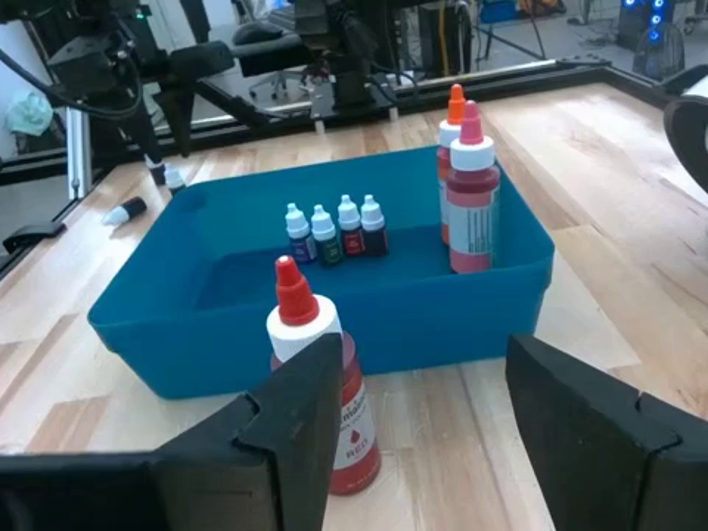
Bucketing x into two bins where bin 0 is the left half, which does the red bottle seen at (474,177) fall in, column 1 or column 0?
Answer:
column 1
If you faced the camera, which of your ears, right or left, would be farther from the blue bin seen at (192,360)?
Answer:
left
